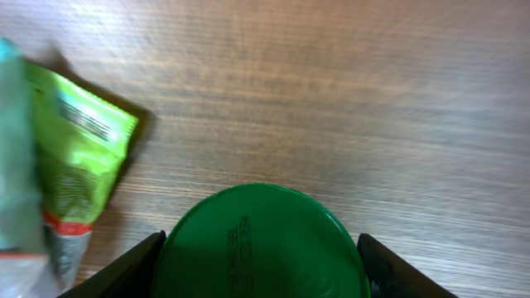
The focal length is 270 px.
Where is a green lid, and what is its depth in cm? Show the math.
Pixel: (258, 244)
Edges: (166, 240), (352, 240)
Size in pixels = 352 - 166 = 186 px
Physical size ~ 5.3 cm
Distance = focal length * physical size / size in pixels = 270 * 5.3 / 186 = 7.7 cm
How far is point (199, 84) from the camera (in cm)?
14.3
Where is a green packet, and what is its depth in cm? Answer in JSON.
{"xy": [84, 128], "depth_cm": 14.3}
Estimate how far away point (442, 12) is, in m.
0.13
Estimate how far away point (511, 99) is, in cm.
14.2
